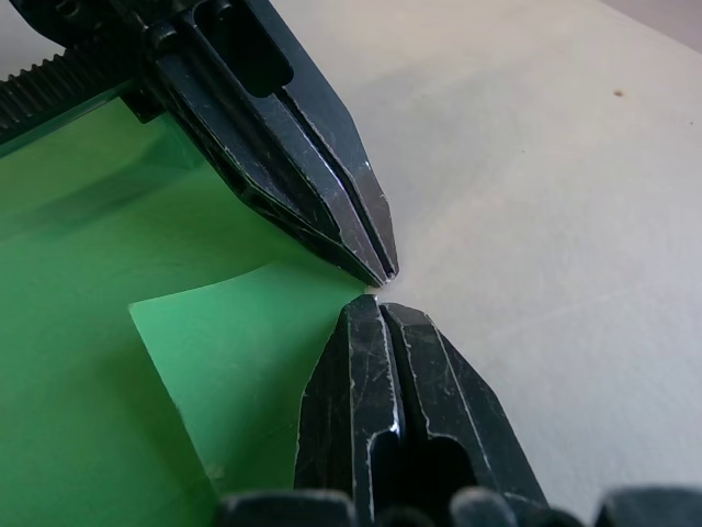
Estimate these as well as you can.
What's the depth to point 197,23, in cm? 9.6 centimeters.
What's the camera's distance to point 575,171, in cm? 13.1 centimeters.
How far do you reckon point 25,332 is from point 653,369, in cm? 14.5 centimeters.
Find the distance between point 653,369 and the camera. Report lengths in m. 0.098 meters.
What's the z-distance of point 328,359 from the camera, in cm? 7.3 centimeters.
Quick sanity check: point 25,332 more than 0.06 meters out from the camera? Yep.
